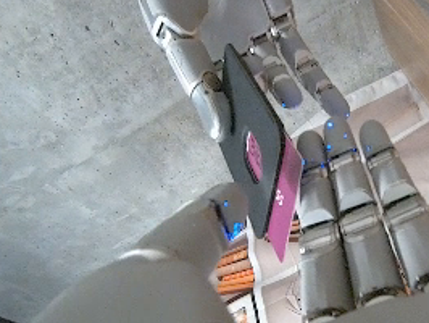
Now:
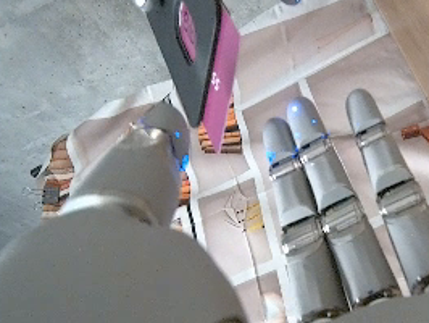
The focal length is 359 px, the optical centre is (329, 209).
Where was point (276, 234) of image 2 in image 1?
hidden
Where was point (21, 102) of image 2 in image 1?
[115, 208]
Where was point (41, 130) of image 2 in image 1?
[128, 230]
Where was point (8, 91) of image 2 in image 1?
[106, 200]
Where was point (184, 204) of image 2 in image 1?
[248, 293]
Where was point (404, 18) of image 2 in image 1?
out of view
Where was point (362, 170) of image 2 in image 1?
hidden
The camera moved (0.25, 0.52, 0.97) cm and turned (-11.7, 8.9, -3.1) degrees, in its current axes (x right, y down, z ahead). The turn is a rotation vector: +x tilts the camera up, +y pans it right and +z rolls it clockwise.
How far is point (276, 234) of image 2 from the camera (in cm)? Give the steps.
Same point in image 1: hidden, so can't triangulate
Depth by eye ~ 63.6 cm
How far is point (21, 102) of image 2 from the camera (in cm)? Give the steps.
Same point in image 1: (115, 208)
Lens distortion: small, but non-square pixels can throw off triangulation
Depth by eye ~ 91.4 cm
